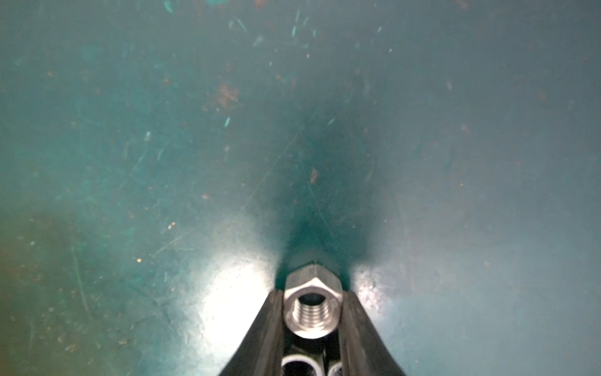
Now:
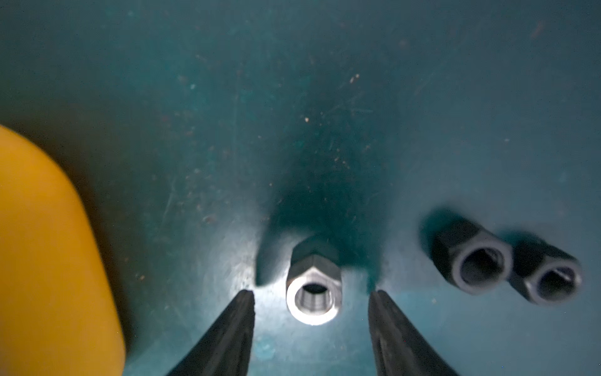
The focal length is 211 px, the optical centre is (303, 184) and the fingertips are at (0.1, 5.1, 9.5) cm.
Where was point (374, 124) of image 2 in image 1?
[198, 258]
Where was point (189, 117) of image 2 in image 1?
[34, 267]
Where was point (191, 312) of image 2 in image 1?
out of view
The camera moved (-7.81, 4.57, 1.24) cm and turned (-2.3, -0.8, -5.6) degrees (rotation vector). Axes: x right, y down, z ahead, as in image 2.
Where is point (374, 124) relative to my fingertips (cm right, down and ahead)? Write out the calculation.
Match in image 1: (198, 258)
Lens distortion: small
Corrected for the turn = (198, 258) rotated by (2.3, 0.8, 5.6) degrees = (197, 238)
Disparity in x = 197 - 374 = -177 px
Pixels from centre = 197 - 303 = -106 px
Depth = (focal length × move right - pixels from centre × move ahead) / disparity = (211 × (-7.81) - (-106) × 1.24) / (-177) = (-1647.91 - (-131.44)) / (-177) = -1516.47 / (-177) = 8.6 cm
Right of the camera = (x - centre x) × depth / focal length = (374 - 303) × 8.6 / 211 = 2.9 cm
Down from the camera = (y - centre y) × depth / focal length = (124 - 184) × 8.6 / 211 = -2.4 cm
From the fingertips = (right, down, depth) - fingertips = (2.9, -2.4, 8.6) - (0.1, 5.1, 9.5) = (2.8, -7.5, -0.9) cm
Between the fingers? no
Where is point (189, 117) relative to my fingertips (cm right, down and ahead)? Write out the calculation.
Match in image 1: (34, 267)
Lens distortion: small
Corrected for the turn = (34, 267) rotated by (2.3, 0.8, 5.6) degrees = (39, 230)
Disparity in x = 39 - 189 = -150 px
Pixels from centre = 39 - 303 = -264 px
Depth = (focal length × move right - pixels from centre × move ahead) / disparity = (211 × (-7.81) - (-264) × 1.24) / (-150) = (-1647.91 - (-327.36)) / (-150) = -1320.55 / (-150) = 8.8 cm
Right of the camera ≈ -4.8 cm
Down from the camera ≈ -2.6 cm
From the fingertips = (right, down, depth) - fingertips = (-4.8, -2.6, 8.8) - (0.1, 5.1, 9.5) = (-4.9, -7.7, -0.7) cm
Between the fingers? no
